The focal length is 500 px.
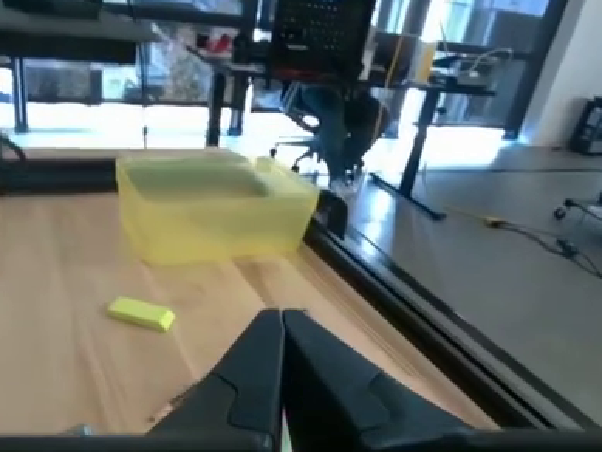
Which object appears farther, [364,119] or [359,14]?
[364,119]

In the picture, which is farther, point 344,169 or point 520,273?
point 344,169

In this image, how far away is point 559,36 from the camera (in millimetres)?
5029

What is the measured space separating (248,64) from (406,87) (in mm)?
862

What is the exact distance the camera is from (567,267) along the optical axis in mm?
2849

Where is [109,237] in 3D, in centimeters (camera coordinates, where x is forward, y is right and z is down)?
(48.5, -19.3, 1.2)

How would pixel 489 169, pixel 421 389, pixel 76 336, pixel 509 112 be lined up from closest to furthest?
pixel 76 336 < pixel 421 389 < pixel 489 169 < pixel 509 112

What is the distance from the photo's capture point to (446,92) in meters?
2.800

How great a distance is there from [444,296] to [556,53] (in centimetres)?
377.2

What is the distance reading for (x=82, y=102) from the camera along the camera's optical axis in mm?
3285

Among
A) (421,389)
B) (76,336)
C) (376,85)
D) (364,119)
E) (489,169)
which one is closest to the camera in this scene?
(76,336)

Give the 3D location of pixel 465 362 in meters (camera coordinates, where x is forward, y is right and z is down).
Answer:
(0.382, 0.119, 0.101)

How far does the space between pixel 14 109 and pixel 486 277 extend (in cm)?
299.5

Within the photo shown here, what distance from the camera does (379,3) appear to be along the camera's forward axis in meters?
2.321

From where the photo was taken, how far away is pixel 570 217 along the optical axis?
11.717 ft

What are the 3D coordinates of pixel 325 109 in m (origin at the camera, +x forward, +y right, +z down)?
(3.198, 0.142, -0.725)

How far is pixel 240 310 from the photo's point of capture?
1.362ft

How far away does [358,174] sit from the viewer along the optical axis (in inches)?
136.06

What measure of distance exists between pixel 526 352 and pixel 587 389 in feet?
0.734

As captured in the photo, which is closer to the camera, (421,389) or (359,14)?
(421,389)

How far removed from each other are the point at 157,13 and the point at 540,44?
3.665 meters

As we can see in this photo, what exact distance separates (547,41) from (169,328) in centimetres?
556.7

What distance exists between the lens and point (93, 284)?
0.407m
